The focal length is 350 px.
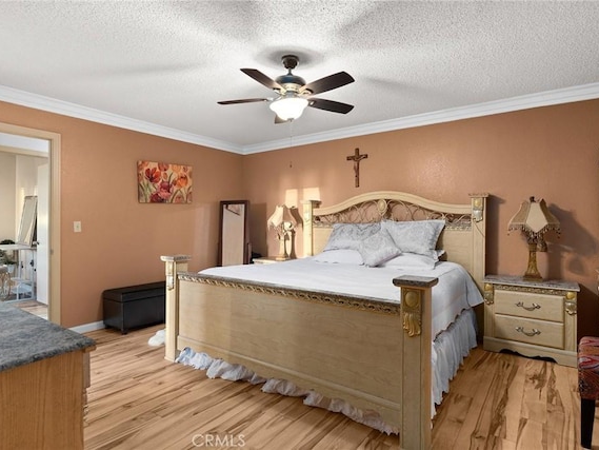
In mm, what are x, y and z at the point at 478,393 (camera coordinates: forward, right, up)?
(2525, 1284, -1209)

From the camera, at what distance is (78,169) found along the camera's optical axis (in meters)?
3.86

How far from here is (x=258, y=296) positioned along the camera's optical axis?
2.59 metres

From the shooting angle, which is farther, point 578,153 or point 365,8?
point 578,153

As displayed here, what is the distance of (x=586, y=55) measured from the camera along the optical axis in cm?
261

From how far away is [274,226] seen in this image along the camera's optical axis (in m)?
5.02

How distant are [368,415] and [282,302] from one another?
880mm

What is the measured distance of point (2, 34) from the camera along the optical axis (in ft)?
7.63

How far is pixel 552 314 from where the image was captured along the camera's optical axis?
3.05 metres

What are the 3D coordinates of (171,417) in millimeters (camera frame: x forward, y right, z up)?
(2222, -811, -1218)

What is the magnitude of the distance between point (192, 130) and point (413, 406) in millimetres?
4240

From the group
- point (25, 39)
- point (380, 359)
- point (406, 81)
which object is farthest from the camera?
point (406, 81)

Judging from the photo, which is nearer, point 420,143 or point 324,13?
point 324,13

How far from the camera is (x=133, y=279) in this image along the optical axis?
4364 mm

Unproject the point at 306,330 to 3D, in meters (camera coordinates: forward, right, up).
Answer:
(2.33, 0.05, -0.70)

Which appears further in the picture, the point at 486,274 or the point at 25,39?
the point at 486,274

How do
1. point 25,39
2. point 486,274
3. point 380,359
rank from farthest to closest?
point 486,274, point 25,39, point 380,359

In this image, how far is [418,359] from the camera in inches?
72.5

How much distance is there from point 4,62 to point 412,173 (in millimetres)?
4020

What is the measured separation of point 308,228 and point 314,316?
2.68 m

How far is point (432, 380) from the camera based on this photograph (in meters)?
2.12

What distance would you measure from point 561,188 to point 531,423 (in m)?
2.27

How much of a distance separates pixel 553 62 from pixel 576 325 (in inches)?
84.5
